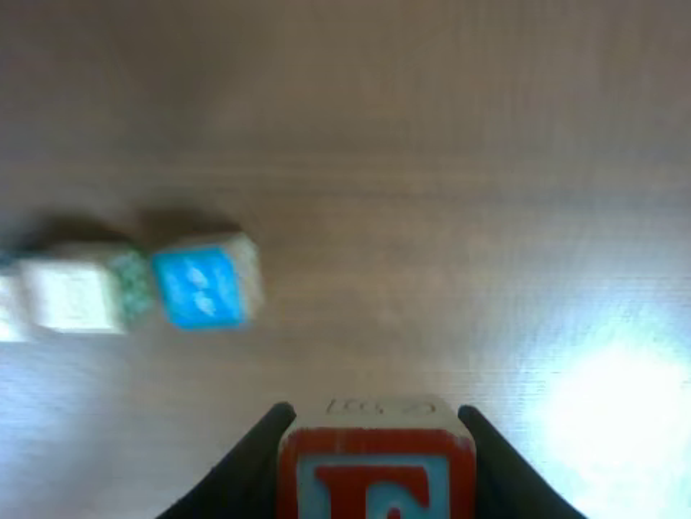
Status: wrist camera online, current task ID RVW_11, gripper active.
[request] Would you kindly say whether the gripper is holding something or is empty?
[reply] Holding something
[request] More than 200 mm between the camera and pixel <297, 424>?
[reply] No
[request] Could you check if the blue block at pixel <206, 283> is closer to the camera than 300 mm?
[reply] Yes
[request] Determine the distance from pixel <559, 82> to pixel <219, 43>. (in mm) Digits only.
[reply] 165
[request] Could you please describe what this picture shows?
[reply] A gripper with black fingers holds a block with a red and pale patterned face above a brown surface, where a few blurry blocks, one with a blue face, sit in a row on the left and a bright glare shines on the right.
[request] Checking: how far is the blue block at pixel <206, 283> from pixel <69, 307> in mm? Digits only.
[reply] 73
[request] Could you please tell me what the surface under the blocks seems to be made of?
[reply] Wood, by its look
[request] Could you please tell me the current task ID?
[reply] The current task ID is RVW_11.
